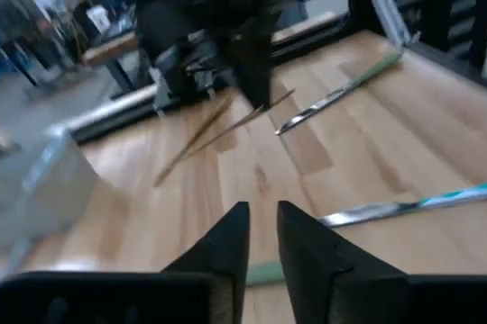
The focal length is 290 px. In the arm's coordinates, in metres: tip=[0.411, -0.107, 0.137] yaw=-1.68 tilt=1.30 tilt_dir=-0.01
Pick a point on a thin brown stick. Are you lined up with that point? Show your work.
Thin brown stick: pixel (229, 97)
Spot straight below the gripper: below the picture
Gap right in the picture ≈ -0.076 m
Gap up in the picture ≈ 0.417 m
Picture right, in the arm's axes = (cos(yaw), sin(yaw)) = (cos(-1.68), sin(-1.68)) = (-0.109, -0.994)
Picture up, in the arm's axes = (-sin(yaw), cos(yaw)) = (0.994, -0.109)
Move = gap right × picture right + gap up × picture up = -0.076 × (-0.109, -0.994) + 0.417 × (0.994, -0.109) = (0.423, 0.030) m
New position = tip + move = (0.411, -0.107) + (0.423, 0.030) = (0.834, -0.077) m
Length of the move = √(0.423² + 0.030²) = 0.424 m
Lined up (within 0.02 m)? 0.424 ≥ 0.02, so no
